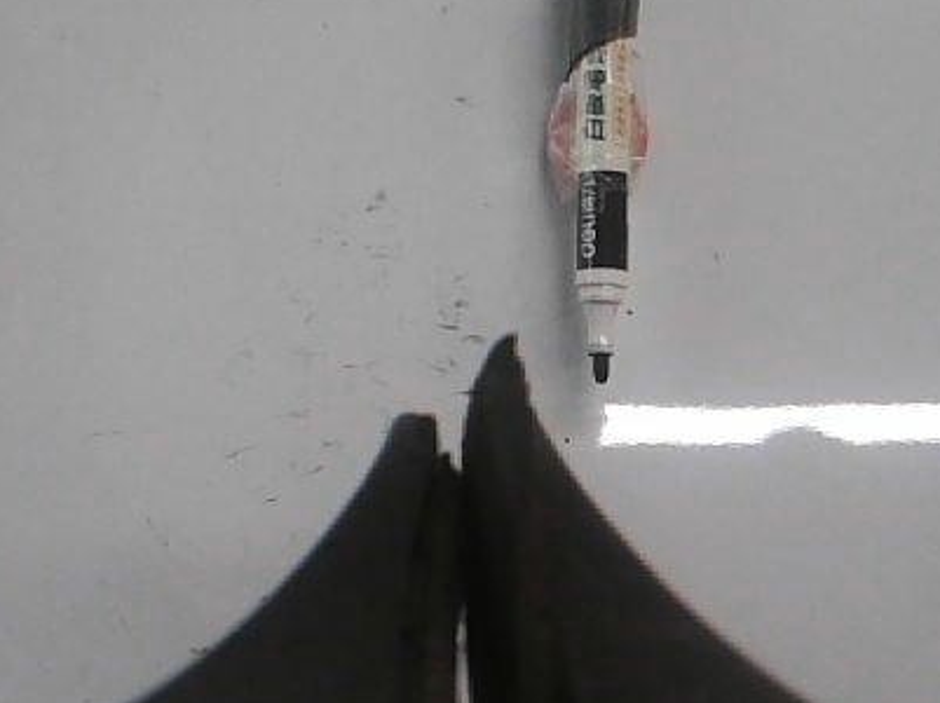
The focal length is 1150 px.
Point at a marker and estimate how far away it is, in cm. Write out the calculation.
Position in the image: (605, 144)
Opposite edges: (570, 142), (643, 142)
Apparent span = 643 - 570 = 73 px
Real span: about 2.2 cm
Depth = focal length * real span / apparent span = 1150 * 2.2 / 73 = 34.7 cm
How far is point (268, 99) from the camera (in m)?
0.352
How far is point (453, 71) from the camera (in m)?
0.352
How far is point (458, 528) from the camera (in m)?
0.118
